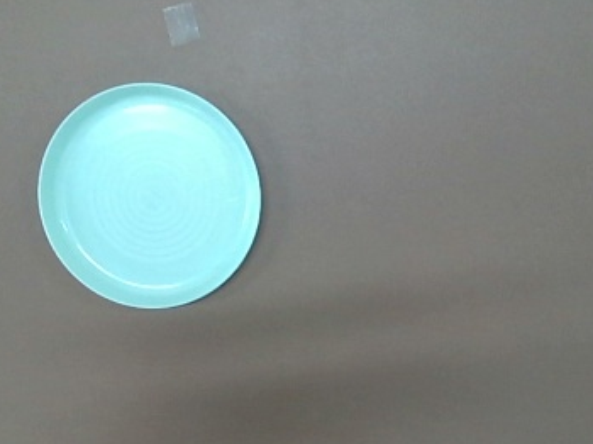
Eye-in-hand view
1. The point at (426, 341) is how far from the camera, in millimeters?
approximately 564 millimeters
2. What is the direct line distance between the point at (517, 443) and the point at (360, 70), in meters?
approximately 0.349 meters
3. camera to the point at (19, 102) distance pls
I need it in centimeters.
approximately 54.5 centimeters
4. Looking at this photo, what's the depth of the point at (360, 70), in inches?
approximately 21.3 inches
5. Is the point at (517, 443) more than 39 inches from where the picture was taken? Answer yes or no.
no
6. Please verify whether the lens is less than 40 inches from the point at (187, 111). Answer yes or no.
yes
